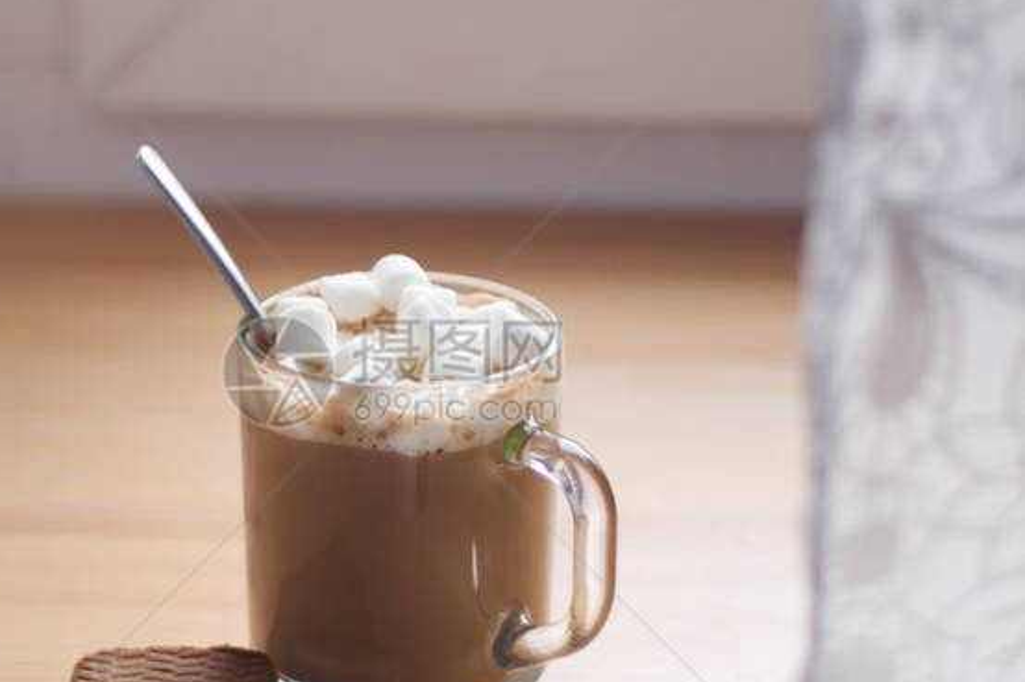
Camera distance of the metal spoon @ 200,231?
Approximately 807 millimetres

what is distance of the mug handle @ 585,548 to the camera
Approximately 809 millimetres

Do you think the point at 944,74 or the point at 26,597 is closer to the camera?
The point at 944,74

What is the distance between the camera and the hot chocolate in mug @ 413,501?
Approximately 773 millimetres

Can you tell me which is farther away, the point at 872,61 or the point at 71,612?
The point at 71,612

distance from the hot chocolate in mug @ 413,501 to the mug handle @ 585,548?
Approximately 59 millimetres

